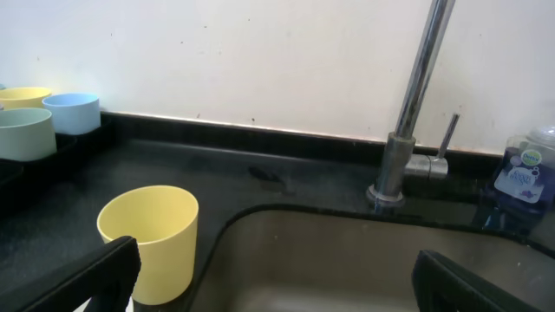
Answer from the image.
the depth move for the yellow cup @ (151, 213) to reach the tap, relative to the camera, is farther
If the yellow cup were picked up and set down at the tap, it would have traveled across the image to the right.
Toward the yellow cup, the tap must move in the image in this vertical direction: down.
